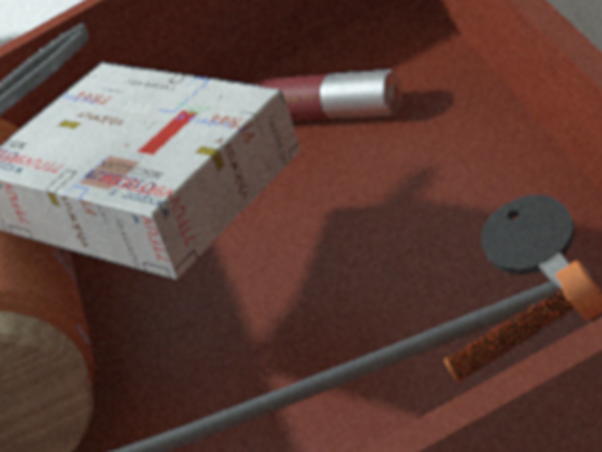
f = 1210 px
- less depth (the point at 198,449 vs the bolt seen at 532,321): The bolt seen at 532,321
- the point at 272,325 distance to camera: 44.4 centimeters
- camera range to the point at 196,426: 34.6 centimeters
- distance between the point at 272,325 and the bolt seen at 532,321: 13.7 centimeters
